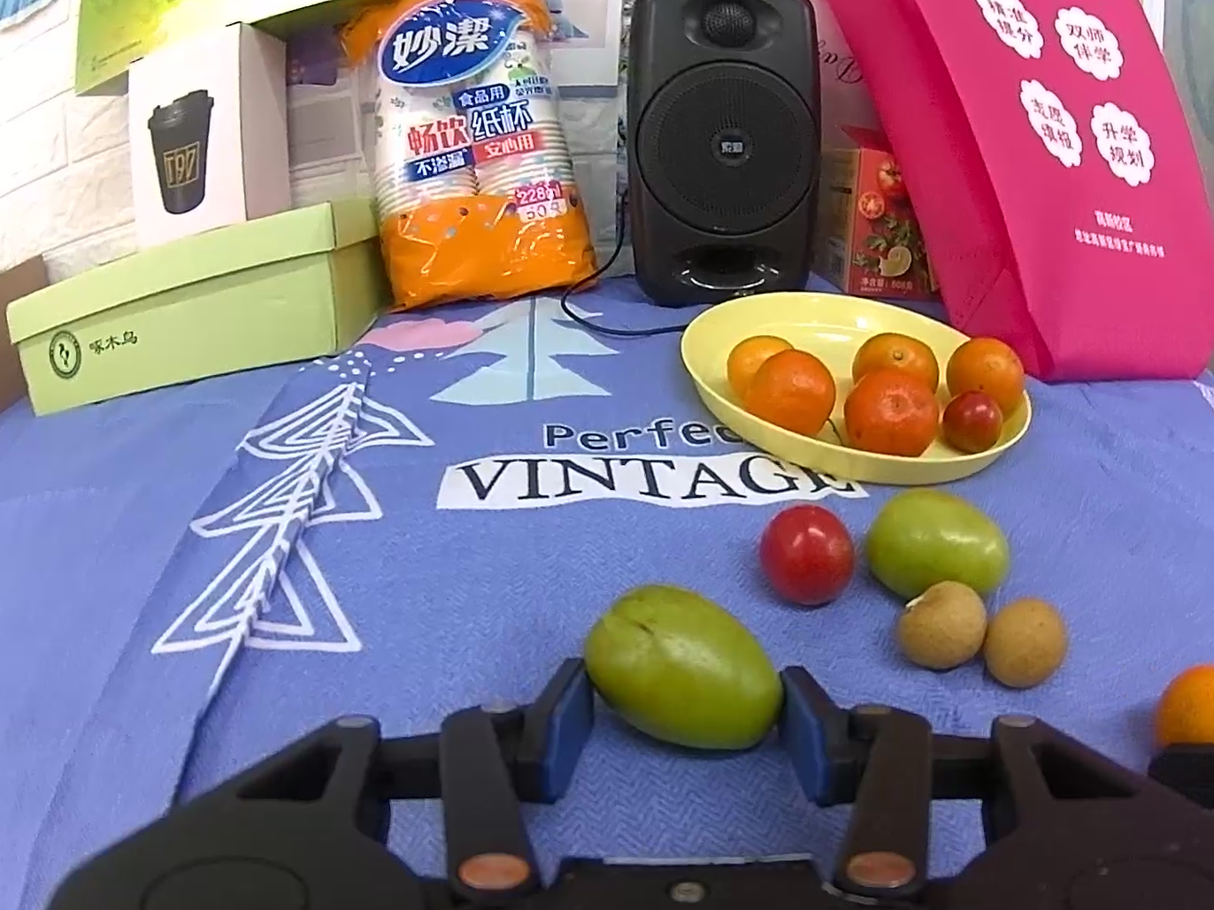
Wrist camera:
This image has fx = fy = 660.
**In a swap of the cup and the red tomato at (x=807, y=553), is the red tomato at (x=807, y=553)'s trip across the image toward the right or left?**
Left.

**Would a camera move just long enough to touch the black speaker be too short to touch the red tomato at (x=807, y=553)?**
No.

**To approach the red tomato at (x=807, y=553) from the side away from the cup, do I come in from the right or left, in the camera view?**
Right.

